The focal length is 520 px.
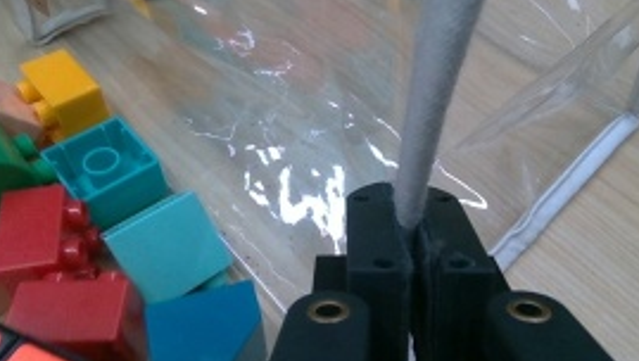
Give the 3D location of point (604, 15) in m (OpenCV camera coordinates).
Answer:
(0.177, -0.103, 0.310)

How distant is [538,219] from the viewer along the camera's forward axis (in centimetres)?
20.6

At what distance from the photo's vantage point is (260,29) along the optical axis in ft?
0.94

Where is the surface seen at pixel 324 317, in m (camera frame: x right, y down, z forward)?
(0.001, 0.020, 0.073)

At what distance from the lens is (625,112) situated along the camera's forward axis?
0.798 ft

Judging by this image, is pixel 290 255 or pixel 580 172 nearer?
pixel 290 255

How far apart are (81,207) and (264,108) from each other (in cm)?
10.1

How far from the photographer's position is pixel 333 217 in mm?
209

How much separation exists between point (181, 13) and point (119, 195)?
14.7 cm

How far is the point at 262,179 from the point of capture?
0.22 metres

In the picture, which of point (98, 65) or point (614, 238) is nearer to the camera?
point (614, 238)

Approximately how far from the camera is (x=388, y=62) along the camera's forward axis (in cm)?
27.3

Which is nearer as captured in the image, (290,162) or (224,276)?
(224,276)

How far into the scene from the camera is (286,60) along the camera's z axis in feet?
0.89

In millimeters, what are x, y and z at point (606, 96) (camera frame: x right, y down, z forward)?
(151, -44, 262)

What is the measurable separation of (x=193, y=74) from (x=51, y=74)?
0.07 meters

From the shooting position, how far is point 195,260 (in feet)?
0.57

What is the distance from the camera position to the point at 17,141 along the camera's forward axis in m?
0.19

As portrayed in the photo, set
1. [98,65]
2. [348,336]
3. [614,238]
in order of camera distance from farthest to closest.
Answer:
[98,65], [614,238], [348,336]

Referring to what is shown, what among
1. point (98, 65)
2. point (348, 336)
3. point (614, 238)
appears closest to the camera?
point (348, 336)

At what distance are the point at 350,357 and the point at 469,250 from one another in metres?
0.03

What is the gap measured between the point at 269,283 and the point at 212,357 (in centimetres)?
6.8

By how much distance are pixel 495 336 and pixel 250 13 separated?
0.26 meters
